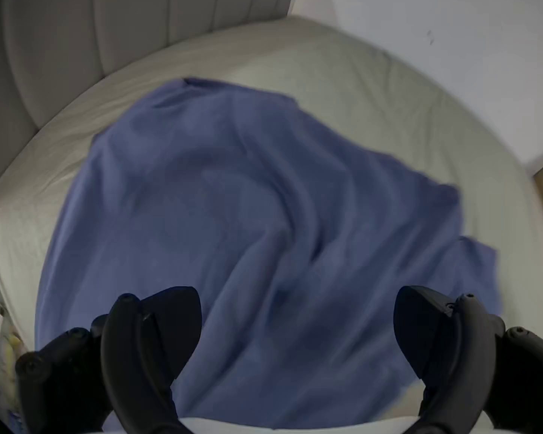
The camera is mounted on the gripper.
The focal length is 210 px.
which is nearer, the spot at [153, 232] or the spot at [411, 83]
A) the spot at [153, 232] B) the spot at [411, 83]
A) the spot at [153, 232]
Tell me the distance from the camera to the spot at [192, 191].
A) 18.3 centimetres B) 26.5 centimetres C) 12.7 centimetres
A) 18.3 centimetres
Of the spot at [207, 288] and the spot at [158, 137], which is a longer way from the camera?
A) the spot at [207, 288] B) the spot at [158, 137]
B) the spot at [158, 137]
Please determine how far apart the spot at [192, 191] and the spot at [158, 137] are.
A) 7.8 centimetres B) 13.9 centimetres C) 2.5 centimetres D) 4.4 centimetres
A) 7.8 centimetres
